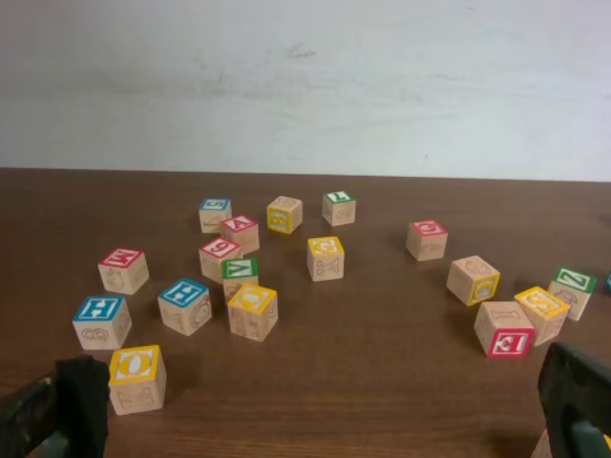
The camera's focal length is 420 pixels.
What is the current distance between the fingertips and the blue-faced cube at column 185, row 303 in centimeters? -> Approximately 25.1 cm.
How far apart sideways are the gripper tips and the block at column 136, row 364, and in what direction in centimeters? -> Left: 11.4 cm.
How far in the gripper's pointing direction does the block at column 136, row 364 lie beyond the fingertips in centimeters? -> Approximately 13.4 cm.
